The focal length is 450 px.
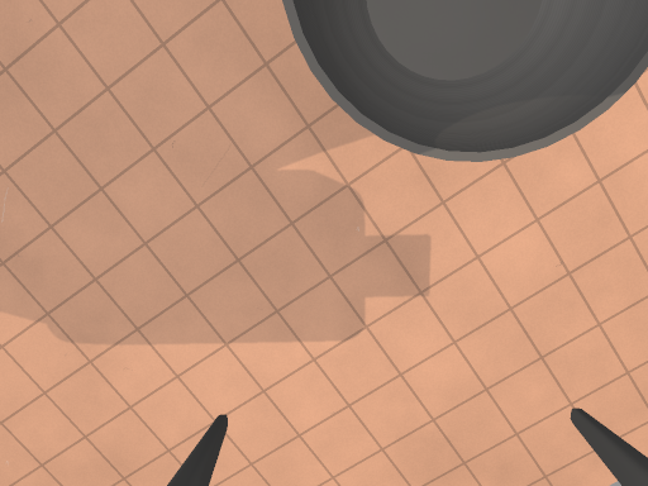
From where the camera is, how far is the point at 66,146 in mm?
177

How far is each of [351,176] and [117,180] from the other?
95 millimetres

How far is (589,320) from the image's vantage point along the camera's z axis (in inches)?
7.54

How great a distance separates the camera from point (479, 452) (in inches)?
8.17

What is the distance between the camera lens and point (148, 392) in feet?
0.664

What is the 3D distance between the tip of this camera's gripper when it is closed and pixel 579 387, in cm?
13.4

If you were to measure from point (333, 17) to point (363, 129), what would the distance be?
0.136 feet

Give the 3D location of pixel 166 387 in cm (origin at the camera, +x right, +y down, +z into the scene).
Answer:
(-7.1, 6.6, 20.2)

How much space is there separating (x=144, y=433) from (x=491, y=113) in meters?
0.203

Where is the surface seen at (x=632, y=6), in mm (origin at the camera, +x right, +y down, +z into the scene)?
(97, -74, 140)

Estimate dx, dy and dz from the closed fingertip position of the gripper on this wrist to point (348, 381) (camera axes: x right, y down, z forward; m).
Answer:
(-0.007, 0.020, 0.091)

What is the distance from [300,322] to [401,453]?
0.081 metres

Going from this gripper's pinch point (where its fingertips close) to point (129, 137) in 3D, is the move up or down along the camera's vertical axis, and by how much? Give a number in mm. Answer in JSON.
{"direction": "up", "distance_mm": 84}

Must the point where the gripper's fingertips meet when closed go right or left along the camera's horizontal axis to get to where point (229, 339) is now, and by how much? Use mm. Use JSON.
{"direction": "left", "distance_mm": 60}

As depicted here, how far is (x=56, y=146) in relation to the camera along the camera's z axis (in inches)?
6.98

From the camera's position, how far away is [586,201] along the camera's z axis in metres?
0.180

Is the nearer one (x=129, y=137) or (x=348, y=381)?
(x=129, y=137)

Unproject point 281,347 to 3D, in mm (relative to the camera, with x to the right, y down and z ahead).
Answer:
(-19, 46, 196)

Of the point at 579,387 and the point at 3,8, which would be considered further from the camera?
the point at 579,387

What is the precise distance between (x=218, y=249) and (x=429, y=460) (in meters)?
0.138

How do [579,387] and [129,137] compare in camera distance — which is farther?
[579,387]

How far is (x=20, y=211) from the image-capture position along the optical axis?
0.603ft

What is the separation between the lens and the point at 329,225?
0.601 feet

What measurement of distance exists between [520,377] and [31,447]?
22.9 centimetres

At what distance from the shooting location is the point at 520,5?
16.0 cm
